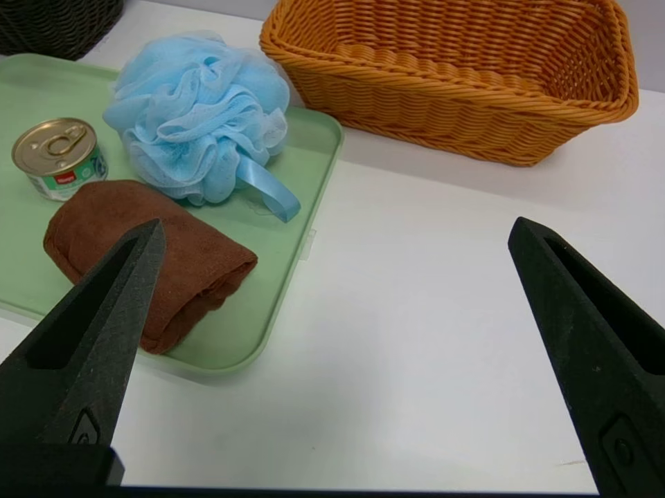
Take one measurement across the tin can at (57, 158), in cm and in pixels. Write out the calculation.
True span ≈ 5.9 cm
Edges: (27, 176), (95, 137)
Span in the image = √((95 − 27)² + (176 − 137)²) = 78 px
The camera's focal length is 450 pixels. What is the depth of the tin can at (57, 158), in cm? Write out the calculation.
Distance from the camera = focal length × true span / span in the image = 450 × 5.9 / 78 = 34.0 cm
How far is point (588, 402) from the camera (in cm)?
8.3
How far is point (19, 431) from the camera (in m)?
0.061
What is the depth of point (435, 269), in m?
0.337
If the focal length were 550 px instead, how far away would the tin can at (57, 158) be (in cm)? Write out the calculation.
Distance from the camera = focal length × true span / span in the image = 550 × 5.9 / 78 = 41.6 cm
